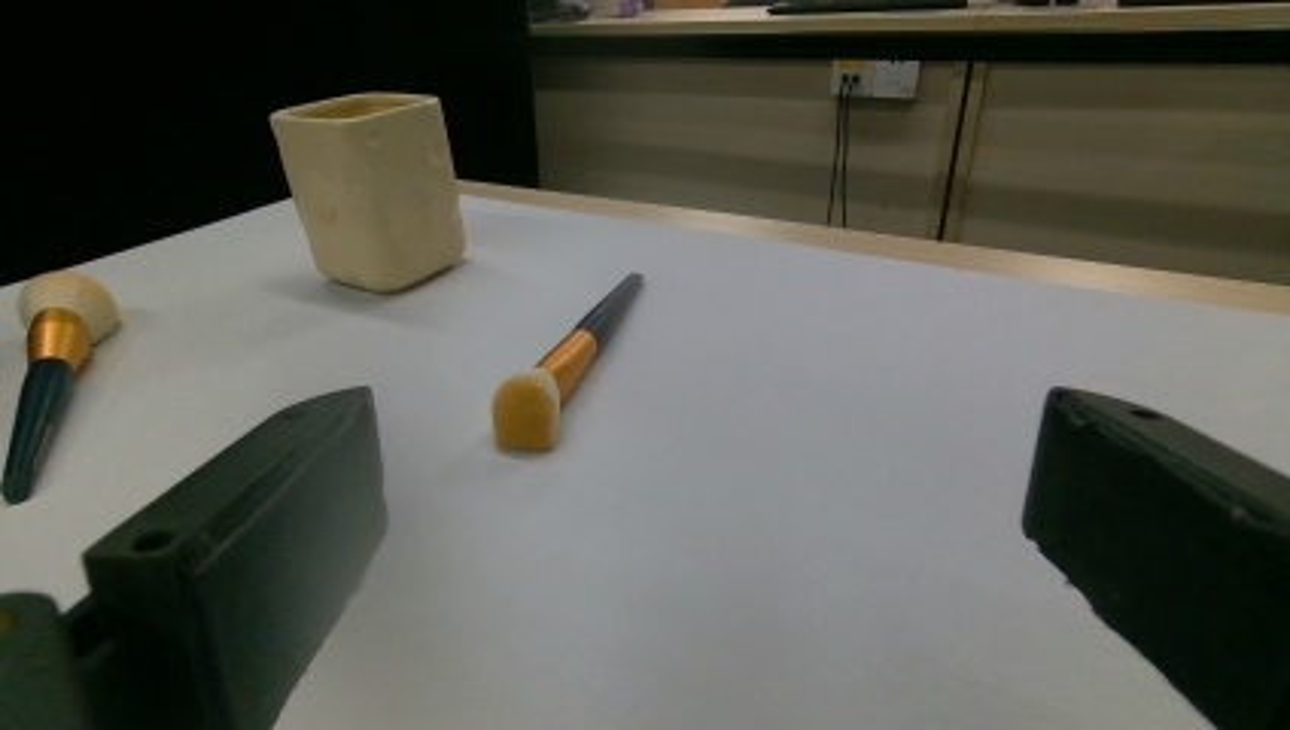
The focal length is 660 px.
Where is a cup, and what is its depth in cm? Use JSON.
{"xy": [363, 153], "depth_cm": 37.2}
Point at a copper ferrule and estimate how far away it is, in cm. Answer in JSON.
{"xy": [59, 342], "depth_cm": 34.1}
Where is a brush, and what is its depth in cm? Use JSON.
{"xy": [533, 390], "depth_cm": 26.9}
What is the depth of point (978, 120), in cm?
130.7
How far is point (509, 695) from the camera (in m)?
0.181
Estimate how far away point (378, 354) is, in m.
0.354
